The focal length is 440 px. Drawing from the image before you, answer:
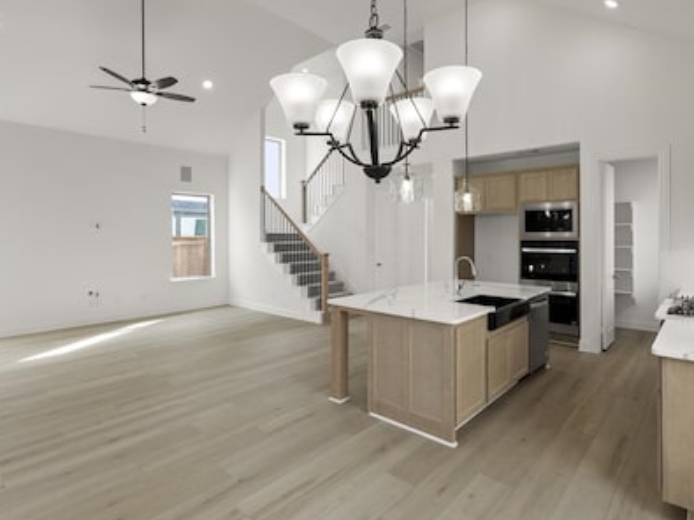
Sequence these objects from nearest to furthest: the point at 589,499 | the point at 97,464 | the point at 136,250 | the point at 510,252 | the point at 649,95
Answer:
the point at 589,499 < the point at 97,464 < the point at 649,95 < the point at 510,252 < the point at 136,250

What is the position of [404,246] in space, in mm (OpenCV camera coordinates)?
(987, -238, 7193)

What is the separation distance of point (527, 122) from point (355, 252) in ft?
12.0

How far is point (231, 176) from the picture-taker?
9075mm

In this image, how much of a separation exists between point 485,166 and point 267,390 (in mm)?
4764

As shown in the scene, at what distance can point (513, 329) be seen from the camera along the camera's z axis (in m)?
3.82

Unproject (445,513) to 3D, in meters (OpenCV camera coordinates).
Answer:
(0.52, 1.32, 2.30)

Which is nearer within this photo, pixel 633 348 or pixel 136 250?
pixel 633 348

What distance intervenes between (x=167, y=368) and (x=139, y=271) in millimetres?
3616

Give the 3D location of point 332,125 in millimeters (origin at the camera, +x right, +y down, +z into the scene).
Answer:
(-94, -1005, 3210)

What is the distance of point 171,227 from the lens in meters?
8.37

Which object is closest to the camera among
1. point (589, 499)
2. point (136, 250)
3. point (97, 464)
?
point (589, 499)

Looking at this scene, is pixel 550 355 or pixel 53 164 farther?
pixel 53 164

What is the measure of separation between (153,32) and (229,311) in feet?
15.7

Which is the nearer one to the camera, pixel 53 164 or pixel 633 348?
pixel 633 348

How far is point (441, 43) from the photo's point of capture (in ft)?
20.9

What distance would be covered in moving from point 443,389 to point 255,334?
13.2ft

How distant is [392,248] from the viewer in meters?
7.38

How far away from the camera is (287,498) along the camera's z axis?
2.49m

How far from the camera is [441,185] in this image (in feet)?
20.8

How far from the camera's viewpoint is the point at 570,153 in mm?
5937

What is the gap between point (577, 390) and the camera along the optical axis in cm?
391

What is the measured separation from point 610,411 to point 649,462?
82 cm
